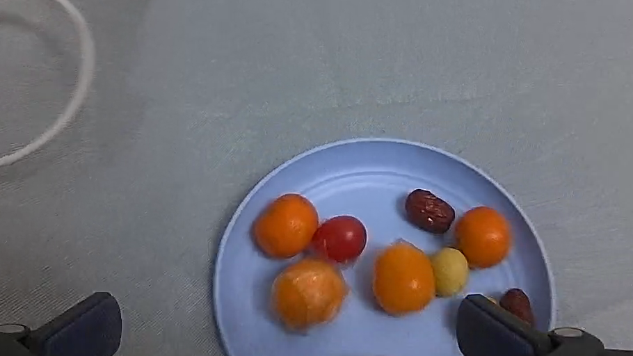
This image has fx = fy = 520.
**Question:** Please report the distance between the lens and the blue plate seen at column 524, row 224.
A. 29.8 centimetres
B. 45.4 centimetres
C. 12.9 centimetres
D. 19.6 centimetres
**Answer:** A

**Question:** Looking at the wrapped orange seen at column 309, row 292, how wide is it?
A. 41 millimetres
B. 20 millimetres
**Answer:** A

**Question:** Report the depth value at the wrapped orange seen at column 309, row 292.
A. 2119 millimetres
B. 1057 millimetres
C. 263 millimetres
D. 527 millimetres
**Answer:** C

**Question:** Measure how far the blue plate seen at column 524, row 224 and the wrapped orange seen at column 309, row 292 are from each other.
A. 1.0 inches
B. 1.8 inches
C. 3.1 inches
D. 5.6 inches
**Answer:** D

